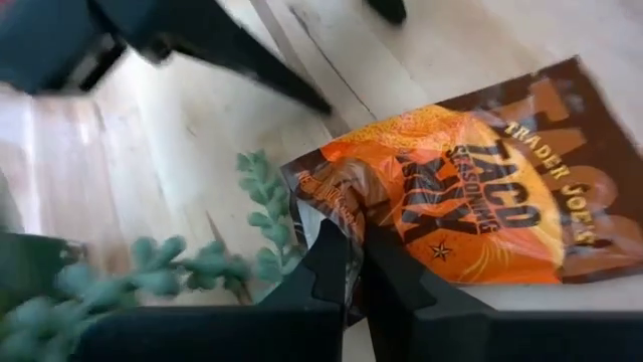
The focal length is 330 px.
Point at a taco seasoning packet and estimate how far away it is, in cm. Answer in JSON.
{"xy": [498, 172], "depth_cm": 11.6}
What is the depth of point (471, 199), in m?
0.113
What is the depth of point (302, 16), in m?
0.174
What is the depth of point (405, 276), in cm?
7.0
